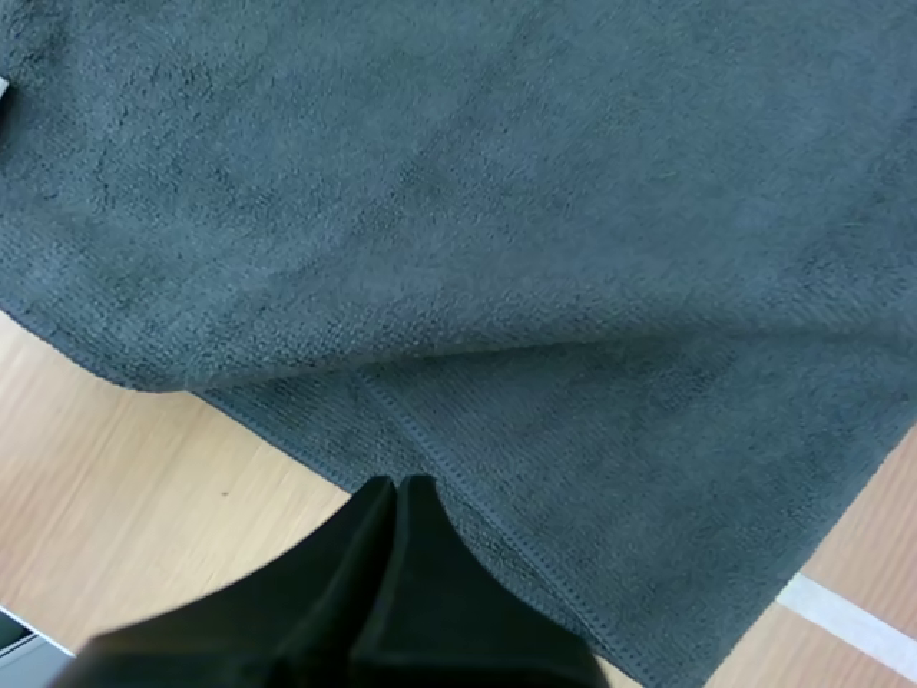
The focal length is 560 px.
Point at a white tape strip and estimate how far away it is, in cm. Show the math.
Pixel: (846, 609)
Endpoints: (846, 641), (864, 610)
Size in the image = sqrt((864 - 846)^2 + (641 - 610)^2) = 36 px
True size: about 1.2 cm
Depth = focal length * true size / size in the image = 560 * 1.2 / 36 = 18.7 cm
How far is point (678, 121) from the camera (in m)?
0.195
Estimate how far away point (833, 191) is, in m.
0.189
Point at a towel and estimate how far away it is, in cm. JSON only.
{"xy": [502, 215], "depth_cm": 19.1}
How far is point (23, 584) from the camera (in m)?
0.191
